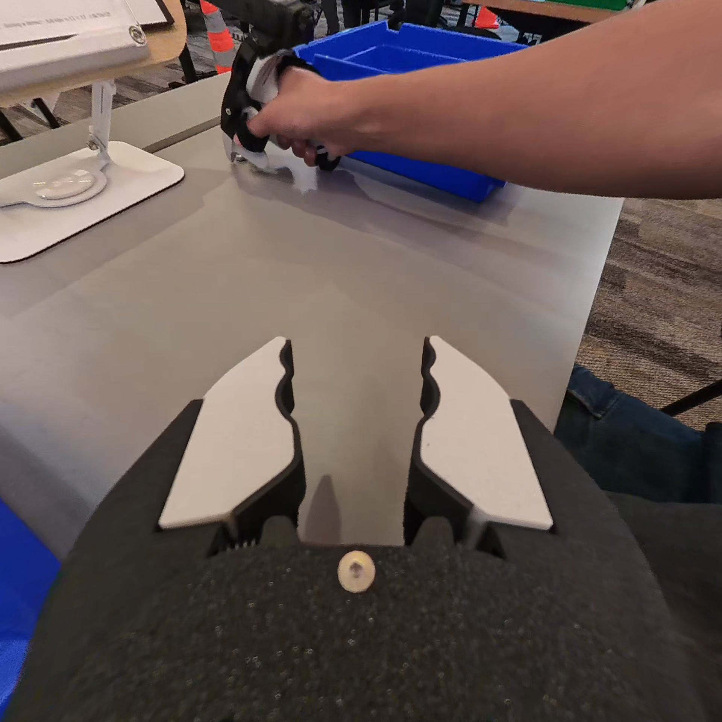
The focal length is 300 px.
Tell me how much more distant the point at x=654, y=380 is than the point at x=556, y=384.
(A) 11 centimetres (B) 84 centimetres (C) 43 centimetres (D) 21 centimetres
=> B
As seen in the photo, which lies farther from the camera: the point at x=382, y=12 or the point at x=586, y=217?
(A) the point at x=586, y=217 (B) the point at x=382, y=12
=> B
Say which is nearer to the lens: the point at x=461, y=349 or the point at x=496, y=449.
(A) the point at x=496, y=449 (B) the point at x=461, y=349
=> A
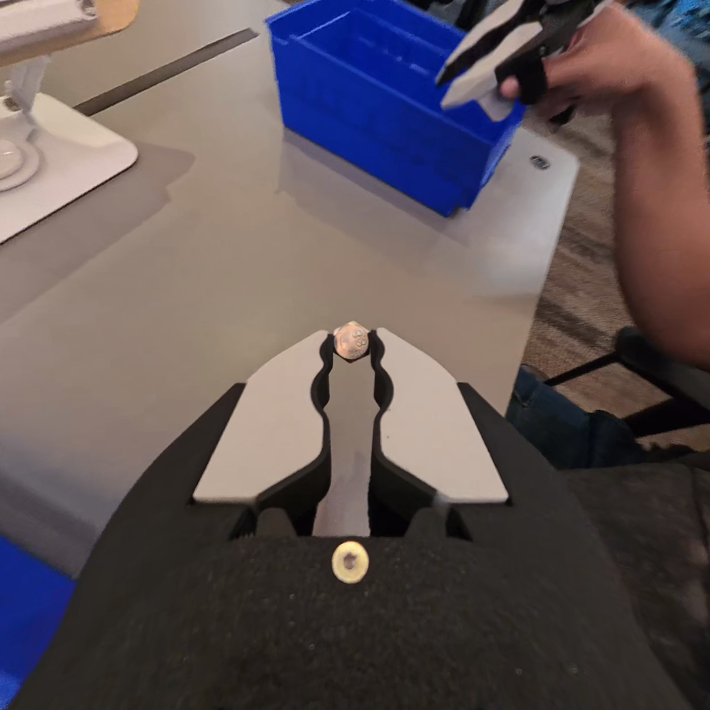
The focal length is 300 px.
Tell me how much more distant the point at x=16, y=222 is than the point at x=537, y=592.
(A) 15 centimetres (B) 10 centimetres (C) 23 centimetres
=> C
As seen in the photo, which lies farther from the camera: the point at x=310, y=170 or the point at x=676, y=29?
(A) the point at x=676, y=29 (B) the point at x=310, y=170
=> A
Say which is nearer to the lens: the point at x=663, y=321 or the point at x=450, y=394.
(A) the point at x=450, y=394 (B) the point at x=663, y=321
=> A
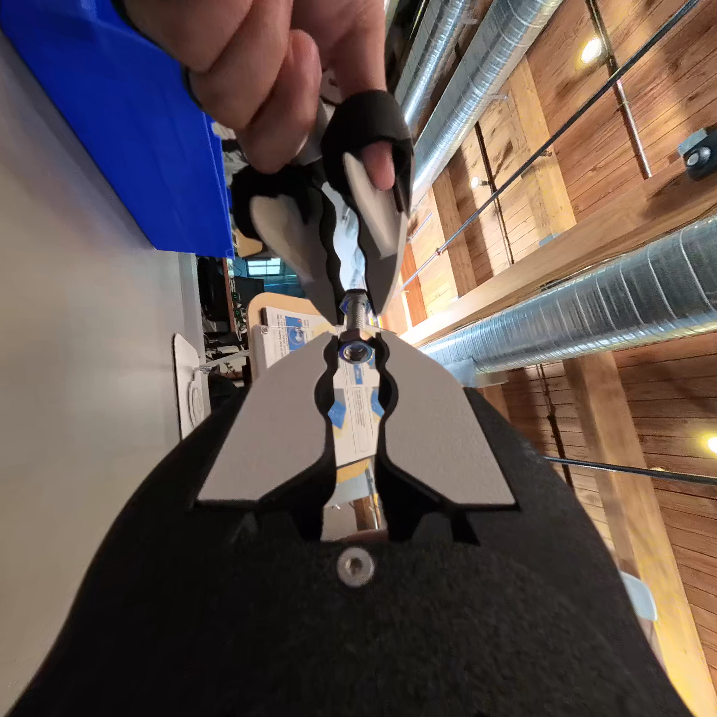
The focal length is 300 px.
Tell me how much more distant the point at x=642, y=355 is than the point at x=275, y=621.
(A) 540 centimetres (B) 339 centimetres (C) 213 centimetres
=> C
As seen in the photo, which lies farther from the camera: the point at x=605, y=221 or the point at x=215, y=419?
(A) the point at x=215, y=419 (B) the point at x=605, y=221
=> B
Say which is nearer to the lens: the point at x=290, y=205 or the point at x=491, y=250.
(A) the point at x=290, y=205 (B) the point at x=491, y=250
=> A
